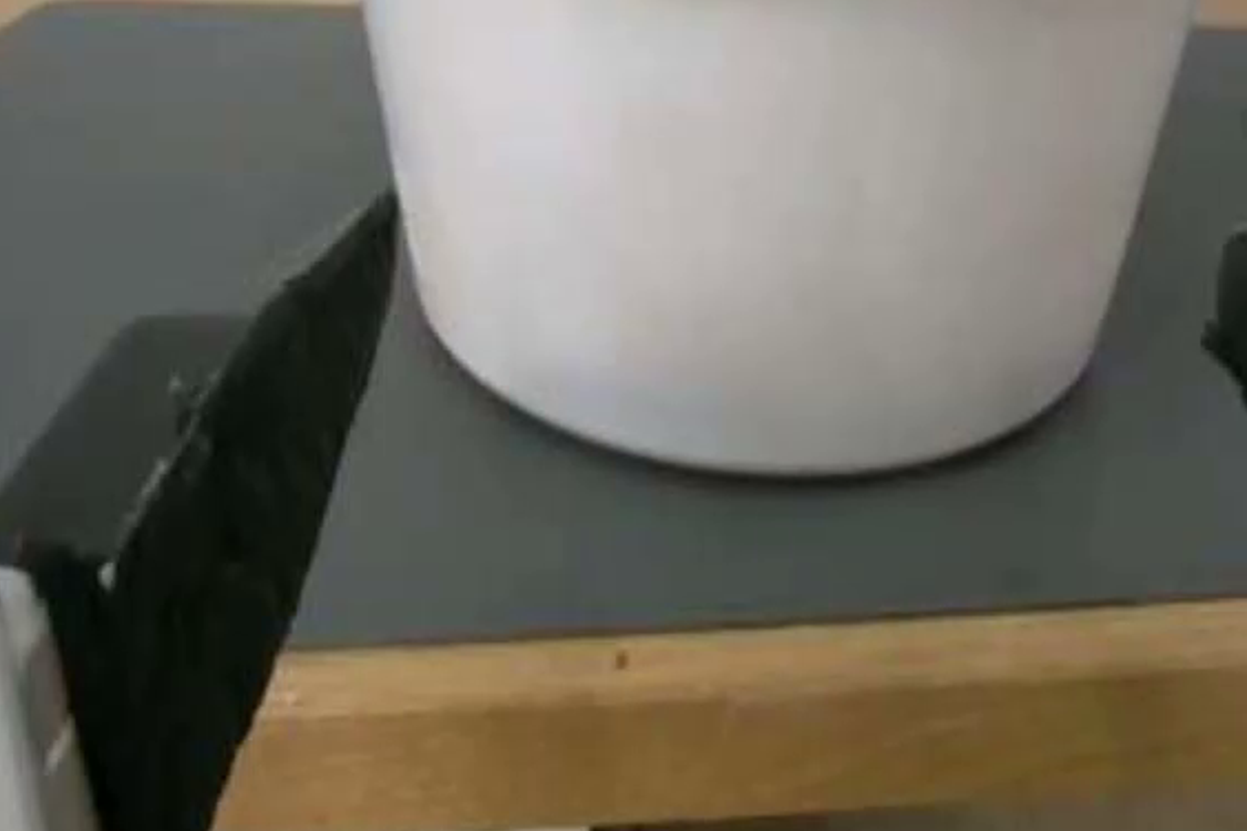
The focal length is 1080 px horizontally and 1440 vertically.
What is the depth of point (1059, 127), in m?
0.226
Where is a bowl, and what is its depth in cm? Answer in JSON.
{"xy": [778, 131], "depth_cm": 21.3}
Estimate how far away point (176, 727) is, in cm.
8.5
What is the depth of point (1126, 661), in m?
0.207
